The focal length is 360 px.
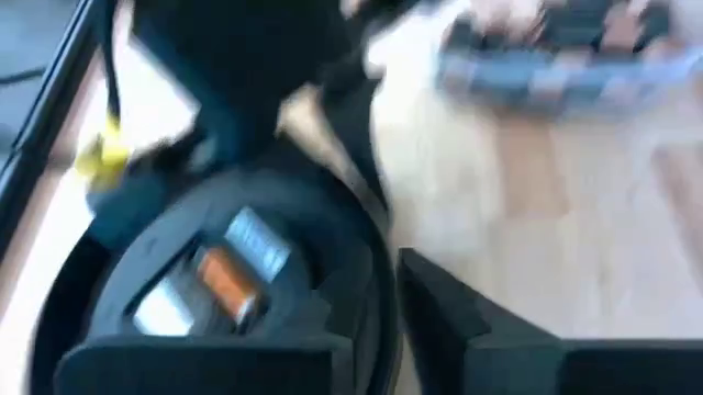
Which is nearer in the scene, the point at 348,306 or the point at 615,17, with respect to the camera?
the point at 348,306

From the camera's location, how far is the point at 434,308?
0.238ft

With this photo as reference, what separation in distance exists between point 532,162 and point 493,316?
158mm

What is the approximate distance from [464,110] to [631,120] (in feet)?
0.292

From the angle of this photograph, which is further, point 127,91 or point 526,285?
point 127,91

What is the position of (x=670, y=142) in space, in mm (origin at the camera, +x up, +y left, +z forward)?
(30, -165, 183)

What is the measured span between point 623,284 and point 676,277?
0.070ft

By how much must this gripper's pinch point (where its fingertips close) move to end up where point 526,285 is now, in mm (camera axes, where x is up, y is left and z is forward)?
(-22, -74, 62)

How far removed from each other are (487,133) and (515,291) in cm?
9.4

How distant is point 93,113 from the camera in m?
0.326

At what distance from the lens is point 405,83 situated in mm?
244

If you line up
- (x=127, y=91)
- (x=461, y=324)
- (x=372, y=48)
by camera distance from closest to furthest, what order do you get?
(x=461, y=324)
(x=372, y=48)
(x=127, y=91)

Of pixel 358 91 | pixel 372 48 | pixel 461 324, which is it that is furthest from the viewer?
pixel 372 48

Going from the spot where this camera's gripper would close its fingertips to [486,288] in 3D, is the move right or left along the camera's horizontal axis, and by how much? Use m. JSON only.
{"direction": "right", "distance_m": 0.056}

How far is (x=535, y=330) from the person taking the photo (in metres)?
0.060

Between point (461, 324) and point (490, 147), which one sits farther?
point (490, 147)

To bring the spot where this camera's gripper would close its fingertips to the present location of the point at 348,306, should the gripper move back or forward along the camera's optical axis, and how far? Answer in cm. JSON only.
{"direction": "back", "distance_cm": 4.2}

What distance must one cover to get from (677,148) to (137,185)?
0.826 ft

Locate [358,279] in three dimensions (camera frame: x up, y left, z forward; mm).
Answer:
(-18, -1, 80)

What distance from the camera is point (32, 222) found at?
28.6 cm

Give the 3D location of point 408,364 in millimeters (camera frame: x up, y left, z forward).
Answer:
(-79, -26, 171)

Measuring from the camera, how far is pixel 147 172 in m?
0.134

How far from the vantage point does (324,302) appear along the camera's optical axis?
0.069 m

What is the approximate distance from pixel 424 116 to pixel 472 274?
105 mm

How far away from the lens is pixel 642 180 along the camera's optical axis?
17.8 centimetres

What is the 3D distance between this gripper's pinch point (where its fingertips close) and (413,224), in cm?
9.5

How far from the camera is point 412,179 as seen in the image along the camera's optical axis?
213mm
